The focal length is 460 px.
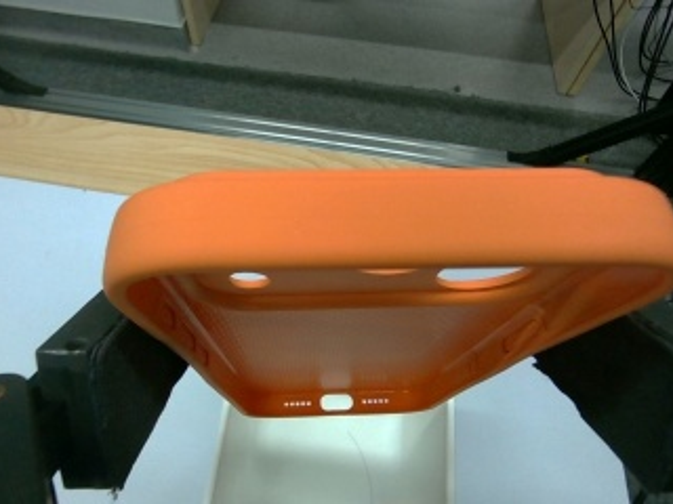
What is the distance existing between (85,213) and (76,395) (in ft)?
1.074

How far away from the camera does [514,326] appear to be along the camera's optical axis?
8.9cm

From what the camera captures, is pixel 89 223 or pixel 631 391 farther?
pixel 89 223

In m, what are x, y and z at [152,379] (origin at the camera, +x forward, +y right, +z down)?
(0.081, -0.033, 0.023)

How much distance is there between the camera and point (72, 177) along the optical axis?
387 millimetres

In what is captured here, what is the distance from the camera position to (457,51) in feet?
4.728

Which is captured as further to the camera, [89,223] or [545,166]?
[545,166]

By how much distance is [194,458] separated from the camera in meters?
0.261

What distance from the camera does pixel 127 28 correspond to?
4.608 feet

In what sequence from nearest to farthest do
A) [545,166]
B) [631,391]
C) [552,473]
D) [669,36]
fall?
[631,391], [552,473], [545,166], [669,36]

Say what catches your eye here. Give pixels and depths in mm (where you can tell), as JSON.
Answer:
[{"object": "white tray", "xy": [331, 463], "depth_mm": 263}, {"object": "orange phone case", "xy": [396, 290]}]

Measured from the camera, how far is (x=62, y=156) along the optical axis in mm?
399

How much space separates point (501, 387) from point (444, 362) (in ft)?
0.609

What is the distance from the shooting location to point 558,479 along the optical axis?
0.880 feet

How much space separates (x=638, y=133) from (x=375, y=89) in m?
0.689

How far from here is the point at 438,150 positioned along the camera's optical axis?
126.4cm

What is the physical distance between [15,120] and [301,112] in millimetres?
962

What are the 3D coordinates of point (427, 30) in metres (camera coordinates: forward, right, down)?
(1.485, 0.295, -0.718)
